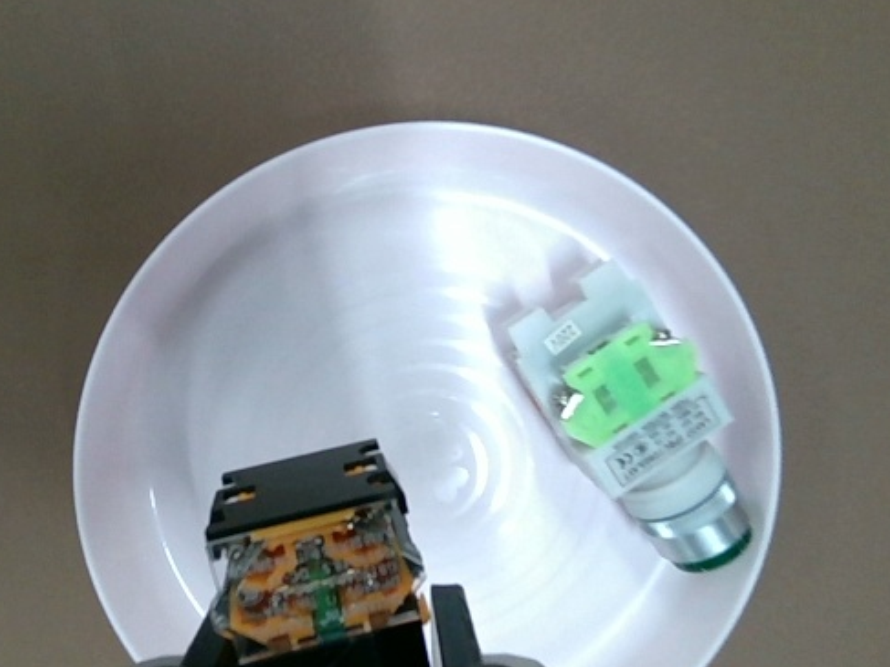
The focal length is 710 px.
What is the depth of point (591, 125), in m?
0.188
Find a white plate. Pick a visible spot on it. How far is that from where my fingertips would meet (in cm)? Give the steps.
Where the fingertips would meet: pixel (341, 620), depth ≈ 16.4 cm
White plate: pixel (320, 306), depth ≈ 19.1 cm
Ahead = object depth - fingertip depth = 19.1 - 16.4 = 2.7 cm
Right of the fingertips ≈ -0.7 cm
Down from the fingertips ≈ -7.5 cm
Straight-line distance = √(ahead² + right² + down²) = √(2.7² + (-0.7)² + (-7.5)²) = 8.0 cm
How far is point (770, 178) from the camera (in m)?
0.192
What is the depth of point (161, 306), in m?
0.179
